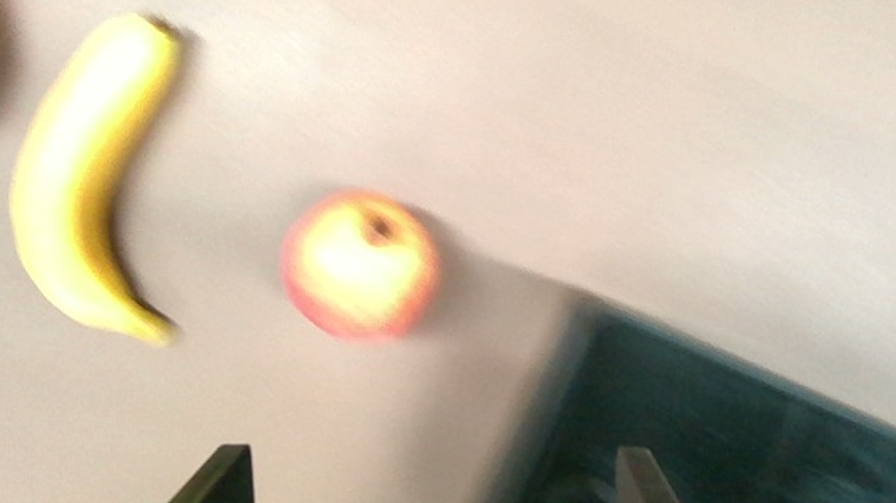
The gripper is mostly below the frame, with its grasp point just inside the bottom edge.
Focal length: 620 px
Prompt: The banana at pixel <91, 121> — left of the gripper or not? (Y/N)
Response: Y

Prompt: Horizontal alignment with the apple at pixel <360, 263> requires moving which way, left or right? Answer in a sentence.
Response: For alignment with the apple at pixel <360, 263>, the direction of travel is left.

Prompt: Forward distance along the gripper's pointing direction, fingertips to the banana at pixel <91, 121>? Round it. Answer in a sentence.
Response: Along the tool axis, the banana at pixel <91, 121> sits beyond the tool tip by 19 cm.

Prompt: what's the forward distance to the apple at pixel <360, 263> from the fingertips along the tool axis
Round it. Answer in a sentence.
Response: The forward offset of the apple at pixel <360, 263> from the gripper's fingertips along the tool axis is 14 cm.

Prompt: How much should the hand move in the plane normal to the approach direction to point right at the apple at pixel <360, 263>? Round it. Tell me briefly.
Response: Go 4 cm to the left and 4 cm up.

